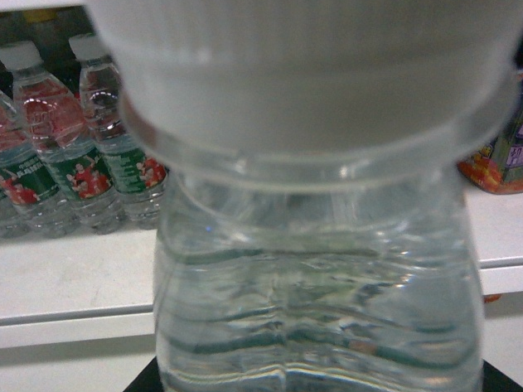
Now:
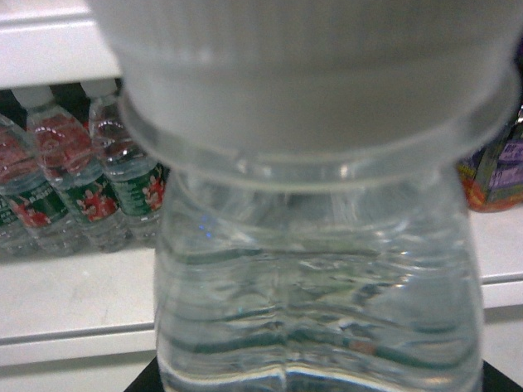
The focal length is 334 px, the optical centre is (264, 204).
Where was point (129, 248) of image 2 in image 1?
[123, 229]
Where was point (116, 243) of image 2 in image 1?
[109, 224]
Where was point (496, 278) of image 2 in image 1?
[515, 261]
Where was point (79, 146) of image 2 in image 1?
[70, 118]
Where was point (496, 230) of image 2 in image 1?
[513, 213]
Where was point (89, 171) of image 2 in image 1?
[81, 144]
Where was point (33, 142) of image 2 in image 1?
[21, 112]
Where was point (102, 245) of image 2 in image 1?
[95, 226]
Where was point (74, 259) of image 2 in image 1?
[65, 241]
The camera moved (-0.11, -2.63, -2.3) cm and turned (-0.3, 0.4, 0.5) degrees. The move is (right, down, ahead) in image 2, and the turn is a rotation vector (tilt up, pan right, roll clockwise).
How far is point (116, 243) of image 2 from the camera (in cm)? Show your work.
Match in image 1: (109, 224)
Lens distortion: small
Corrected for the turn = (109, 224) rotated by (0.3, -0.4, -0.5) degrees = (106, 224)
Disparity in y = 224 - 243 = -19 px
Pixels from centre = 224 - 204 = 20 px
Depth = (focal length × move down - pixels from centre × move ahead) / disparity = (334 × (-2.63) - 20 × (-2.3)) / (-19) = (-878.42 - (-46)) / (-19) = -832.42 / (-19) = 43.8 cm
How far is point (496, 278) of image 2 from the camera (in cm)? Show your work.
Match in image 1: (515, 261)
Lens distortion: small
Corrected for the turn = (515, 261) rotated by (0.3, -0.4, -0.5) degrees = (512, 257)
Disparity in y = 257 - 278 = -21 px
Pixels from centre = 257 - 204 = 53 px
Depth = (focal length × move down - pixels from centre × move ahead) / disparity = (334 × (-2.63) - 53 × (-2.3)) / (-21) = (-878.42 - (-121.9)) / (-21) = -756.52 / (-21) = 36.0 cm
